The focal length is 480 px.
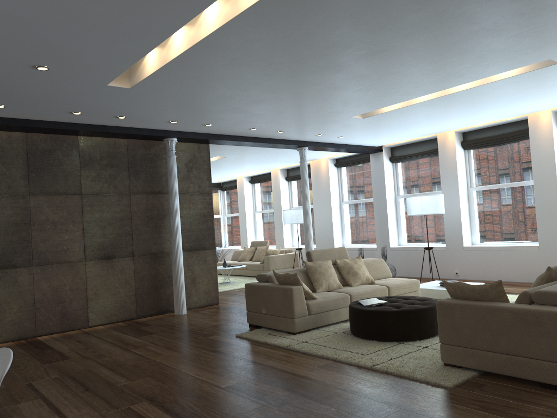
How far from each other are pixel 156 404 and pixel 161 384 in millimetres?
494

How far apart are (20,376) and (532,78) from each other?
686cm

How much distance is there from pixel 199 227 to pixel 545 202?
6078 millimetres

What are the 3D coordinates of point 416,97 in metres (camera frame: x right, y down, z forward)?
(1.93, -1.56, 6.76)

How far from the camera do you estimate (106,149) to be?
298 inches

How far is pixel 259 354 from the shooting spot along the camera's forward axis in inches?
200

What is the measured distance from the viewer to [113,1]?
11.2 ft

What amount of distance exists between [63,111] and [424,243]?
777 cm

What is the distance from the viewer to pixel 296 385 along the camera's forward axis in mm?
4014

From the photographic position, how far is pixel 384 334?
515 centimetres

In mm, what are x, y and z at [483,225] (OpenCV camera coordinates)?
(4117, 323, 9696)

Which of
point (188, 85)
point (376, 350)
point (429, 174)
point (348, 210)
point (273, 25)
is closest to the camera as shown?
point (273, 25)

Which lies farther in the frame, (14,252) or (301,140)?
(301,140)

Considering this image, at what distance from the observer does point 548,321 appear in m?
3.52

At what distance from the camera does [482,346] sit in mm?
3916

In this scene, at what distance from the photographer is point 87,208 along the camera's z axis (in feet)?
24.1

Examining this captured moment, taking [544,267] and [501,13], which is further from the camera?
[544,267]

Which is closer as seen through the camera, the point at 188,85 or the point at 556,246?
the point at 188,85

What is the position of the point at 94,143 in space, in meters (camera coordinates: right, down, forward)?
(-2.85, -1.01, 7.48)

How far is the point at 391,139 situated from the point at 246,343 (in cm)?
616

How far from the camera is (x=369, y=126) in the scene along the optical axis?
8.62m

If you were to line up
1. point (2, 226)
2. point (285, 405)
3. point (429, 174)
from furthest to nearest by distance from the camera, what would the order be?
point (429, 174) > point (2, 226) > point (285, 405)

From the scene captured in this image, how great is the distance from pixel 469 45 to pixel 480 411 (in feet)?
11.2
